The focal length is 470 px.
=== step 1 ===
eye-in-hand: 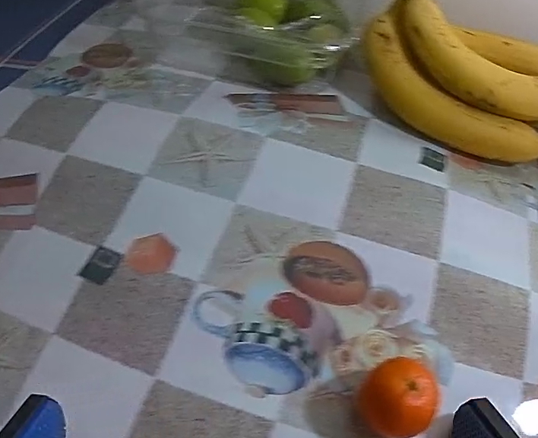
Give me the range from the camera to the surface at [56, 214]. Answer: approximately 28.7 cm
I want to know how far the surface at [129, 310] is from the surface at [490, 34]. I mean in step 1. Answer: approximately 34.1 cm
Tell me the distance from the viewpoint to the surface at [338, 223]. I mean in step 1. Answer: approximately 28.9 cm
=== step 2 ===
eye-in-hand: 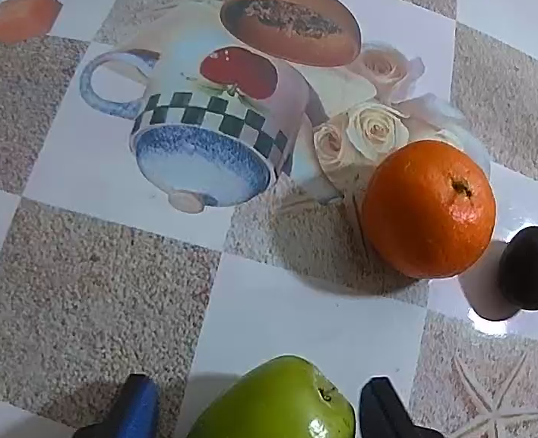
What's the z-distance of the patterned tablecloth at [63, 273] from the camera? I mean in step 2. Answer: approximately 12.6 cm
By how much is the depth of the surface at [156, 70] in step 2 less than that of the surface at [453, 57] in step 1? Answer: 16.1 cm
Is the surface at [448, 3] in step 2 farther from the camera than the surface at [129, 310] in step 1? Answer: no
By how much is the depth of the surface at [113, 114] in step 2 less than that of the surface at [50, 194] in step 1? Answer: 15.3 cm
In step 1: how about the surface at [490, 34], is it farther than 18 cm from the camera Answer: yes
